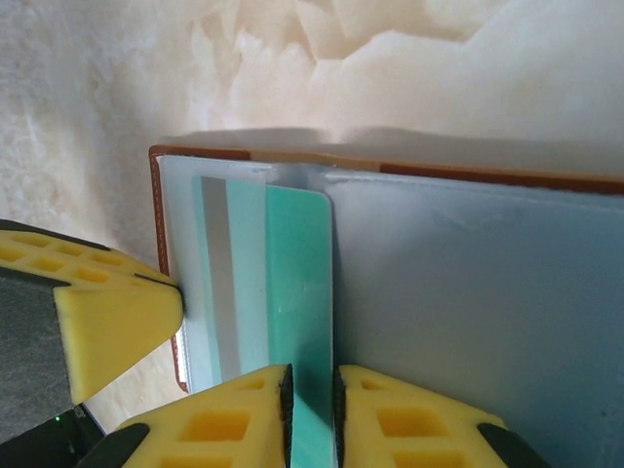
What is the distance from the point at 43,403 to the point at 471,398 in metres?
0.112

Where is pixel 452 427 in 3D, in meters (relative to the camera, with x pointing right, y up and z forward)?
(0.023, -0.032, 0.063)

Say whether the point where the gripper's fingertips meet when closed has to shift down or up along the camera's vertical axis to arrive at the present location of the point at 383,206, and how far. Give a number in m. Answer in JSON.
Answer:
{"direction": "up", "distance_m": 0.042}

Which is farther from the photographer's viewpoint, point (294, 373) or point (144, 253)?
point (144, 253)

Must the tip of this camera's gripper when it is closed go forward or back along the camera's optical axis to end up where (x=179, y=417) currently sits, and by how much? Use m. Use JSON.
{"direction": "back", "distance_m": 0.026}

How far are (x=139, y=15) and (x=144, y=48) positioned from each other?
1.1cm

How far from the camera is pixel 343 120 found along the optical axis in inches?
3.37

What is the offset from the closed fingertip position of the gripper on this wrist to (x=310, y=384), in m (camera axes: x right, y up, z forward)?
(-0.001, -0.001, 0.003)

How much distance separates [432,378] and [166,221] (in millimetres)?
112

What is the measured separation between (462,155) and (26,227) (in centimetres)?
14.9

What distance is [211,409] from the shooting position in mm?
71

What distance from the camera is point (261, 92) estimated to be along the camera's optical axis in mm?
101

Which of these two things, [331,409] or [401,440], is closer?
[401,440]

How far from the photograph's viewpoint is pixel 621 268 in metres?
0.055

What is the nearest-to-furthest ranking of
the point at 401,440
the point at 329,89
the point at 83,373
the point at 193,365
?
the point at 401,440 < the point at 329,89 < the point at 83,373 < the point at 193,365

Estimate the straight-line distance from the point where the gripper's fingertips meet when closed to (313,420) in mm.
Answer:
12

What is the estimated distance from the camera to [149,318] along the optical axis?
12.6 cm

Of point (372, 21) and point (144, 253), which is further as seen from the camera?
point (144, 253)

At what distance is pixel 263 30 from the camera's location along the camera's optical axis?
9.6 centimetres

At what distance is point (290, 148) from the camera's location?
3.88 inches

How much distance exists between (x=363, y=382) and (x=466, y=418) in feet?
0.072

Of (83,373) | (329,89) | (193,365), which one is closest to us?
(329,89)

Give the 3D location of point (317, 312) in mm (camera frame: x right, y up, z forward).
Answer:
(1, -18, 93)

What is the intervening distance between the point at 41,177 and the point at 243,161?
0.768 ft

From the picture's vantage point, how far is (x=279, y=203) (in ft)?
0.323

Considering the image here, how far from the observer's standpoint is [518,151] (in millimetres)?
63

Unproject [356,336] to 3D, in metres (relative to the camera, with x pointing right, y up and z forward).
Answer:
(0.011, -0.024, 0.092)
